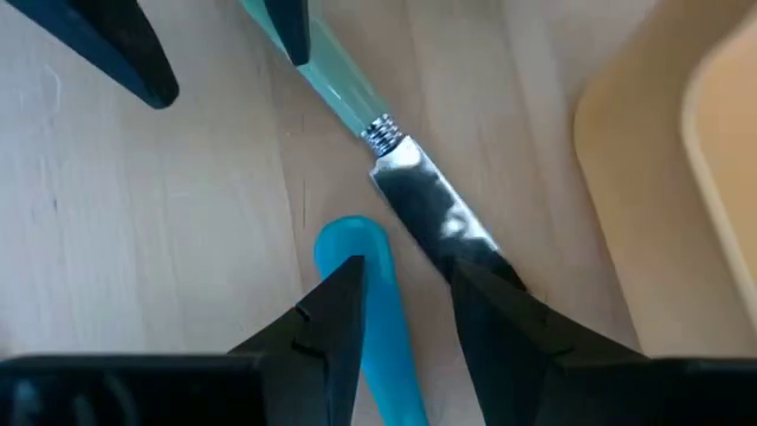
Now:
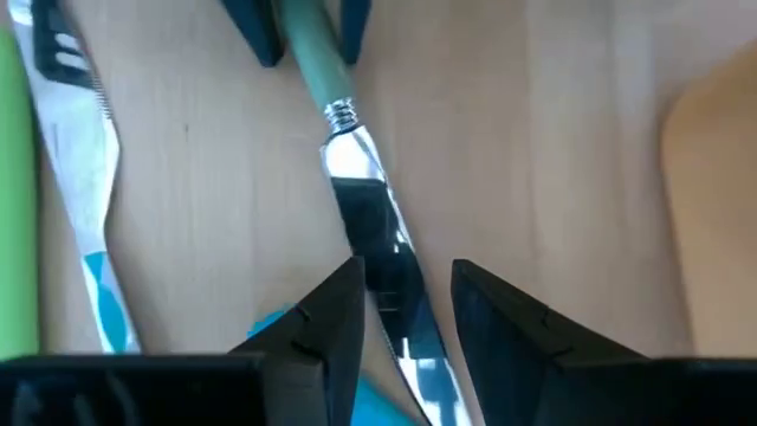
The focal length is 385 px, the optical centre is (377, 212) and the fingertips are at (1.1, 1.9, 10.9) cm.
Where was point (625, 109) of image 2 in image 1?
[533, 111]
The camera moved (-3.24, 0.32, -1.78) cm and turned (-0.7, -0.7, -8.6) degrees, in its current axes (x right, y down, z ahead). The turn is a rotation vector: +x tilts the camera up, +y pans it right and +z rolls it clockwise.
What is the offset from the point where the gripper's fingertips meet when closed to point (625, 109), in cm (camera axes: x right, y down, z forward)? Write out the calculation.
Same point in image 1: (533, 111)
Lens distortion: small
Corrected for the turn = (533, 111) rotated by (0.7, 0.7, 8.6) degrees = (553, 130)
Shift in x = 553 - 625 = -72 px
Pixels from centre = 553 - 377 = 176 px
Depth = (focal length * move right - pixels from centre * move ahead) / shift = (385 * (-3.24) - 176 * (-1.78)) / (-72) = (-1247.4 - (-313.28)) / (-72) = -934.12 / (-72) = 13.0 cm
Right of the camera = (x - centre x) * depth / focal length = (625 - 377) * 13.0 / 385 = 8.4 cm
Down from the camera = (y - centre y) * depth / focal length = (109 - 212) * 13.0 / 385 = -3.5 cm
From the fingertips = (right, down, depth) - fingertips = (8.4, -3.5, 13.0) - (1.1, 1.9, 10.9) = (7.3, -5.4, 2.1) cm
Would closing now pinch that exact spot? no
